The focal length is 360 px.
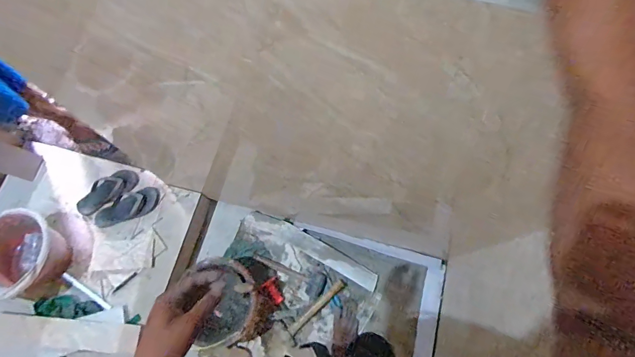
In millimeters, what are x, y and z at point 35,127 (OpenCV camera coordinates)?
(-1189, -215, 1515)

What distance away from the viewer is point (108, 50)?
1.29 m

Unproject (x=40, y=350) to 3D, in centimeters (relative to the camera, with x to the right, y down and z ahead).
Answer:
(-97.5, 60.6, 126.5)

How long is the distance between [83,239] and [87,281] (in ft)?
0.52

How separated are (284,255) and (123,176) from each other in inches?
27.64

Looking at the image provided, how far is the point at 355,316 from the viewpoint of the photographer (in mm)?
1355

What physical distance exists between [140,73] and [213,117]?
12.43 inches

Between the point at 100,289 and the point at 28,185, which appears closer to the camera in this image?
the point at 100,289

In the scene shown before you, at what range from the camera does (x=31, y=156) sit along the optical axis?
144.1 centimetres

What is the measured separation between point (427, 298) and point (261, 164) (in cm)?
83.9

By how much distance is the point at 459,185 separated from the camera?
131.7 centimetres

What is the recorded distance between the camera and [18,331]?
1.29 meters

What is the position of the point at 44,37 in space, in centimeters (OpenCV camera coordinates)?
(-85.8, -44.4, 112.9)

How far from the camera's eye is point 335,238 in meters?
1.42

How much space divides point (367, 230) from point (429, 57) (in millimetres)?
1138

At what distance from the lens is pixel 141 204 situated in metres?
1.39

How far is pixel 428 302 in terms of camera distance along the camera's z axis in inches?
52.12

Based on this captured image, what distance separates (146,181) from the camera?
1.41 meters

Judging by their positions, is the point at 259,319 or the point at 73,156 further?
the point at 73,156

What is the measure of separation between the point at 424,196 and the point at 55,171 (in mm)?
1504
